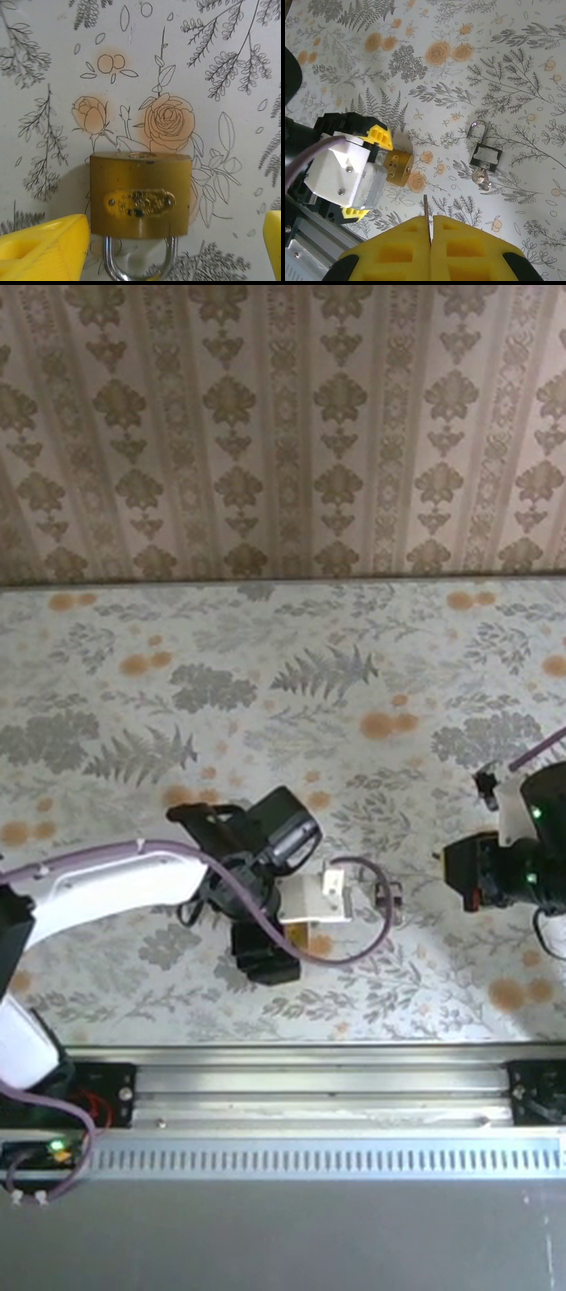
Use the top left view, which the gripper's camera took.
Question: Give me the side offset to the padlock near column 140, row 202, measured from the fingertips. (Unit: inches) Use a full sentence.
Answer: Measured left/right from the fingertips, the padlock near column 140, row 202 sits 0.7in to the left.

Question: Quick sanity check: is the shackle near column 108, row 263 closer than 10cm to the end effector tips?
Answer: yes

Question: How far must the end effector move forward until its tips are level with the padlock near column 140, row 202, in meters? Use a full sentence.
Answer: For the fingertips to be even with the padlock near column 140, row 202, the arm must advance 0.012m.

